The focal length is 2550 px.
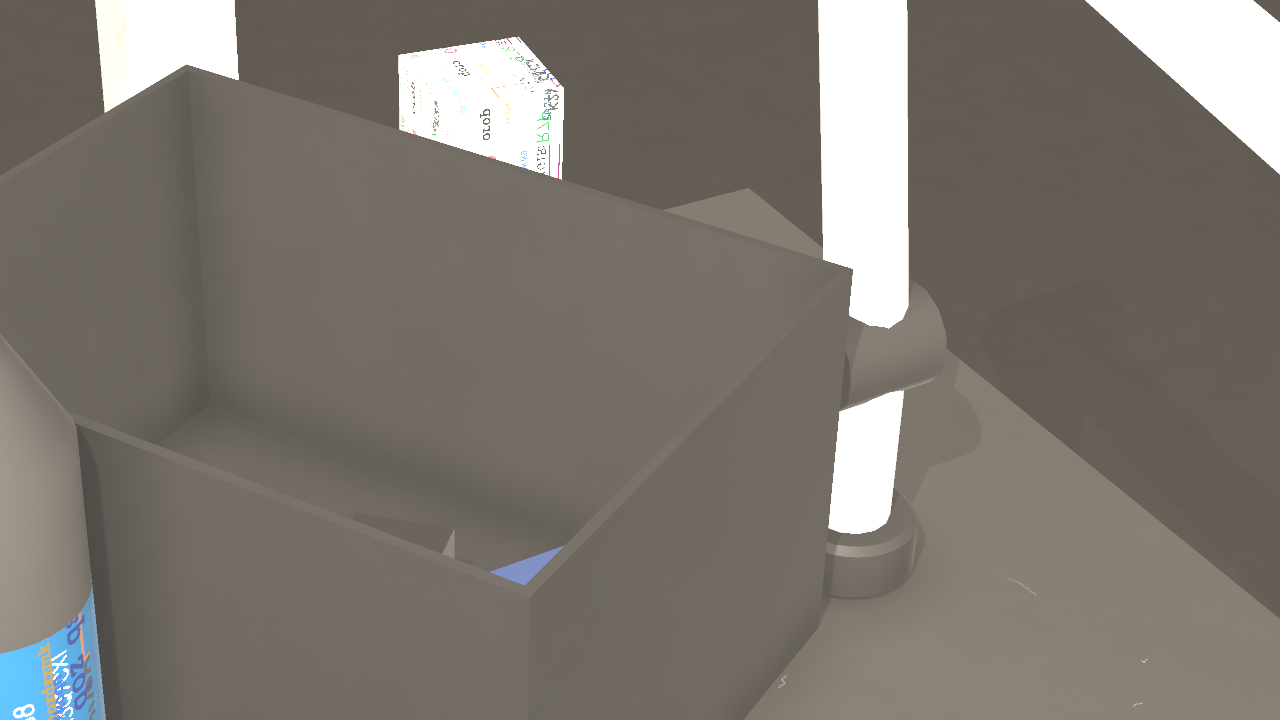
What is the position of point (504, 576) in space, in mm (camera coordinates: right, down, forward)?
(-70, 112, 1321)

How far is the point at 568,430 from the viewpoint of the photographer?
1.361 metres

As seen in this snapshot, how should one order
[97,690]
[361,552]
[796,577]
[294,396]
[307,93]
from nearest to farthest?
1. [361,552]
2. [97,690]
3. [796,577]
4. [294,396]
5. [307,93]

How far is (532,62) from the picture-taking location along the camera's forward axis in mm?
1433

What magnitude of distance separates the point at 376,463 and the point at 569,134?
2.170m

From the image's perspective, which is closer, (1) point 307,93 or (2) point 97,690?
(2) point 97,690

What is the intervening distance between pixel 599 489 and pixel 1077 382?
1.810m

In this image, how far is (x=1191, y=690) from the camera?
1.313 meters

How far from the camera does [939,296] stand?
325.1 cm

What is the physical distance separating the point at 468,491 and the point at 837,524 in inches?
8.32

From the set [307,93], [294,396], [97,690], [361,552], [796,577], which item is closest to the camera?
[361,552]

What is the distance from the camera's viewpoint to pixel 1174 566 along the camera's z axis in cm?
140.1

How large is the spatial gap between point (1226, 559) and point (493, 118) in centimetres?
161.8

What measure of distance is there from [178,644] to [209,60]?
2.234m

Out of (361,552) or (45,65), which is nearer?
(361,552)

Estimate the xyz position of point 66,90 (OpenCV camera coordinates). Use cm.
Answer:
(-81.9, -38.5, 363.9)

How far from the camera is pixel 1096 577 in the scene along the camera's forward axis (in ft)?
4.562

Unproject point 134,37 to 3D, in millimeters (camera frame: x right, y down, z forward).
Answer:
(-635, -405, 3203)

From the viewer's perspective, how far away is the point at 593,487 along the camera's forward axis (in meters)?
1.372

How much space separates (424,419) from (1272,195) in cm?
233.6

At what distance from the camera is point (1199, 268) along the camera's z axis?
333.5 centimetres

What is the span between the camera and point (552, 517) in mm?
1398

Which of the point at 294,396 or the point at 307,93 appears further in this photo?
the point at 307,93
